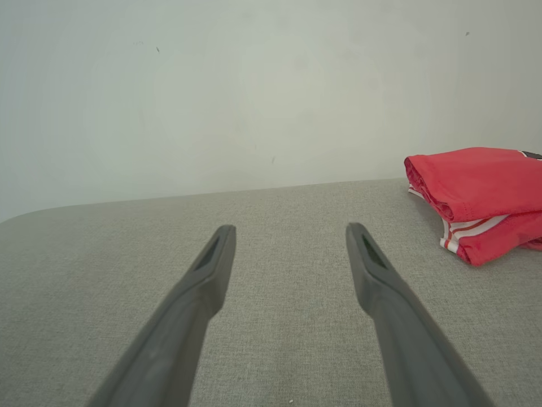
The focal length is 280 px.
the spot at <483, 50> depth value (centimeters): 44.8
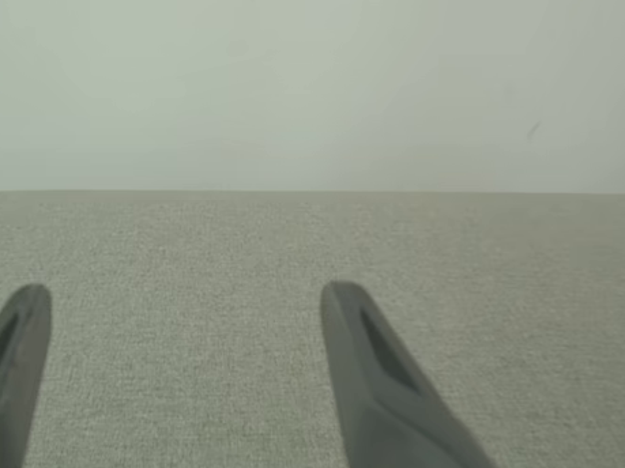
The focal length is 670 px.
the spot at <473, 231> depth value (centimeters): 43.3
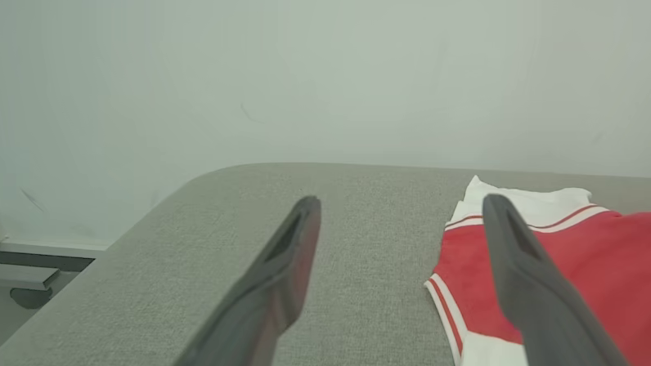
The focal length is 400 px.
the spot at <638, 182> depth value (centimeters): 43.4
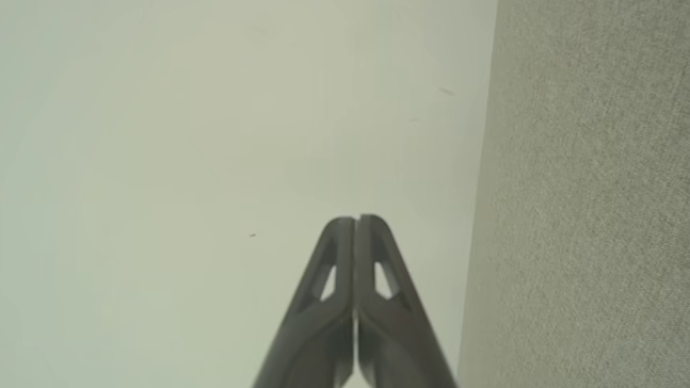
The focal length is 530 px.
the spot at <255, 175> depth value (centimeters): 64.0
